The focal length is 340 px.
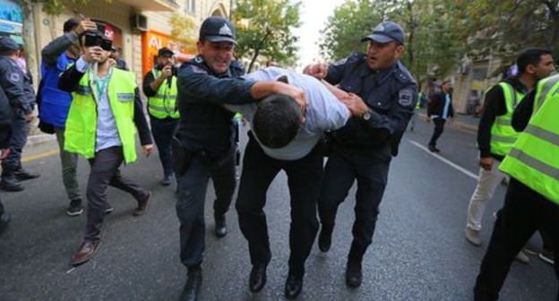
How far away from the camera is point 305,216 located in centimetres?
233

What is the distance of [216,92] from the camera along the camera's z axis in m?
1.86

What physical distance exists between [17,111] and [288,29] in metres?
18.9

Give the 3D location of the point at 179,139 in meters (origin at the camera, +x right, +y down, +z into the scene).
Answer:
(-0.71, -0.08, 2.39)

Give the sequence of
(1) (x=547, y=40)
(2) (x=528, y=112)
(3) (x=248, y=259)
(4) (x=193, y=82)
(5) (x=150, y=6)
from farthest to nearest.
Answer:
(5) (x=150, y=6), (1) (x=547, y=40), (3) (x=248, y=259), (2) (x=528, y=112), (4) (x=193, y=82)

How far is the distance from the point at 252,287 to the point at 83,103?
2104 mm

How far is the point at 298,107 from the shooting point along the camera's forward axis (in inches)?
64.1

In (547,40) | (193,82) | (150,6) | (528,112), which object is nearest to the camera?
(193,82)

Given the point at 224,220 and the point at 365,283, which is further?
the point at 224,220

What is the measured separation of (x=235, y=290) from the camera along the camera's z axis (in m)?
2.50

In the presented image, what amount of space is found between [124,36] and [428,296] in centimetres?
1501

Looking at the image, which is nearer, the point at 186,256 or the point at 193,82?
the point at 193,82

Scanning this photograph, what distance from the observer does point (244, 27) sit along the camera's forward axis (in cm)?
2262

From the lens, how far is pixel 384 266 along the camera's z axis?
299 centimetres

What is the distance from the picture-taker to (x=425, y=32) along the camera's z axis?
21.3m

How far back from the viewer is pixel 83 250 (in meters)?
2.81

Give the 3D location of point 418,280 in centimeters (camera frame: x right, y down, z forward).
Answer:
(116, 109, 281)

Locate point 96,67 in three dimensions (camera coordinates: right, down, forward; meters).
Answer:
(-1.57, -0.71, 2.89)

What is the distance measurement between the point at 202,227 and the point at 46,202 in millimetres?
2648

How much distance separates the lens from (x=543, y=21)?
11469 millimetres

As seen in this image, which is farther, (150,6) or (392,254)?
(150,6)

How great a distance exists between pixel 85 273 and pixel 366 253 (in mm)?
2407

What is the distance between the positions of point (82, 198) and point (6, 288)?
5.87 feet
